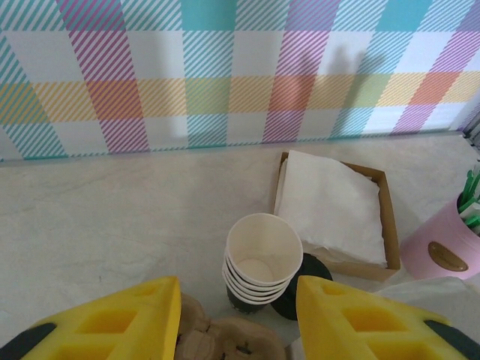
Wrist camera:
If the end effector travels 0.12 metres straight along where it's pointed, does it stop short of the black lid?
Yes.
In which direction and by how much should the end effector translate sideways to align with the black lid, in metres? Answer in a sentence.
The TCP must translate sideways to align with the black lid, by 0.116 metres to the right.
